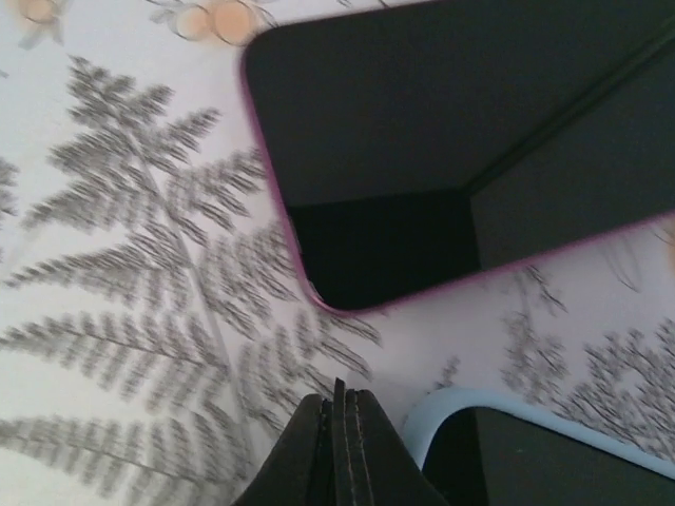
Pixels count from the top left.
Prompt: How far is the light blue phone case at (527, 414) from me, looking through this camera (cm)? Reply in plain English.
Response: The distance from the camera to the light blue phone case at (527, 414) is 9.4cm.

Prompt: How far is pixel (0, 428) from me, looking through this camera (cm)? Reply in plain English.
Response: The distance from the camera to pixel (0, 428) is 8.5cm.

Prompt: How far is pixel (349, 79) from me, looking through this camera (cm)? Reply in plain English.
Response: The distance from the camera to pixel (349, 79) is 10.7cm.

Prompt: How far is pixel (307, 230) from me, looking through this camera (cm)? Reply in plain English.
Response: The distance from the camera to pixel (307, 230) is 9.7cm.

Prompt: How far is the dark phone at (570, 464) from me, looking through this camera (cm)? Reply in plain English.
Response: The distance from the camera to the dark phone at (570, 464) is 9.4cm.

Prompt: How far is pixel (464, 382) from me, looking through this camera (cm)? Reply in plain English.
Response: The distance from the camera to pixel (464, 382) is 10.6cm.

